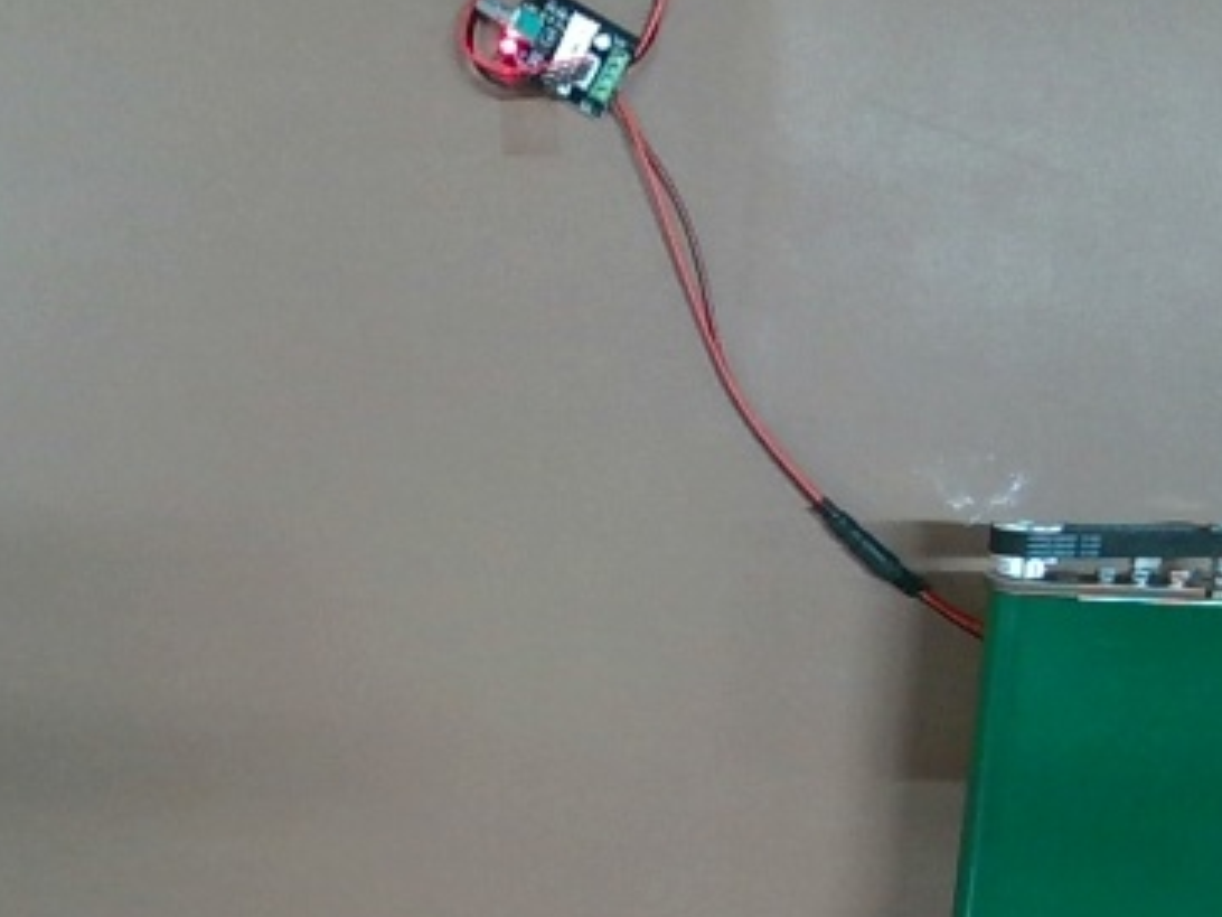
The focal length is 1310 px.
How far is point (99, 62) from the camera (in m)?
0.525
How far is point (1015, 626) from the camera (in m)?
0.507
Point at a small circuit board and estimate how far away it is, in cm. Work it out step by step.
Position in the image: (579, 52)
Endpoints: (513, 18), (621, 80)
Size in the image = √((621 - 513)² + (80 - 18)²) = 125 px
True size ≈ 4.9 cm
Distance = focal length · true size / size in the image = 1310 · 4.9 / 125 = 51.4 cm
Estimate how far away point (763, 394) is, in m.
0.554
